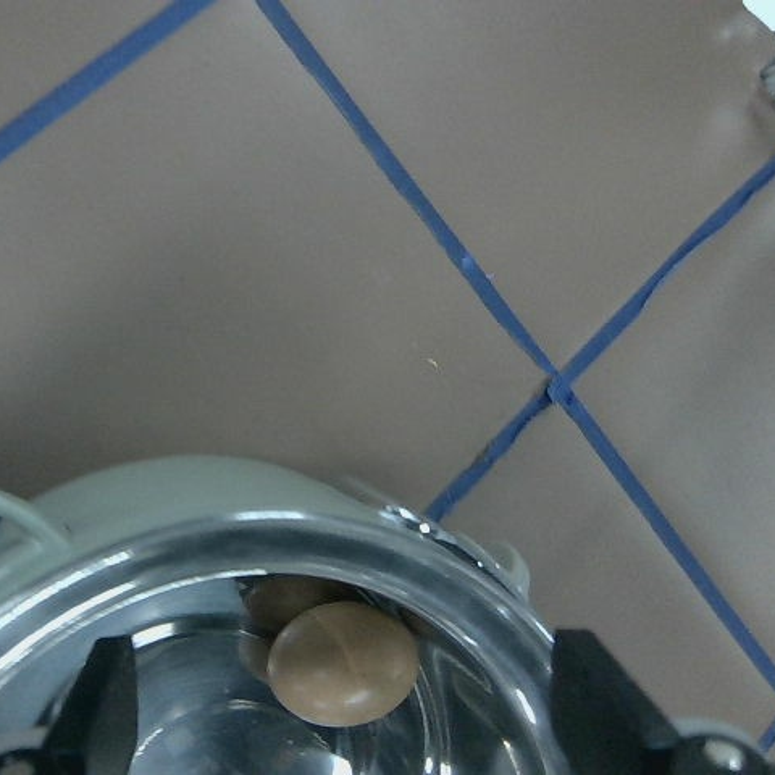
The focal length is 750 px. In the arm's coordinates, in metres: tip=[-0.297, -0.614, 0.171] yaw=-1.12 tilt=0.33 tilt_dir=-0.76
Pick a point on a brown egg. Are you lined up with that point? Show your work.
Brown egg: at (344, 657)
Where the gripper would land: (192, 526)
Offset right in the picture ≈ 0.041 m
Offset up in the picture ≈ -0.037 m
Picture right, in the arm's axes = (cos(yaw), sin(yaw)) = (cos(-1.12), sin(-1.12)) = (0.436, -0.900)
Picture up, in the arm's axes = (-sin(yaw), cos(yaw)) = (0.900, 0.436)
Move = offset right · picture right + offset up · picture up = 0.041 · (0.436, -0.900) + (-0.037) · (0.900, 0.436) = (-0.015, -0.053) m
Target = tip + move = (-0.297, -0.614) + (-0.015, -0.053) = (-0.312, -0.667) m
Distance to move = √((-0.015)² + (-0.053)²) = 0.055 m
Lined up (within 0.02 m)? 0.055 ≥ 0.02, so no
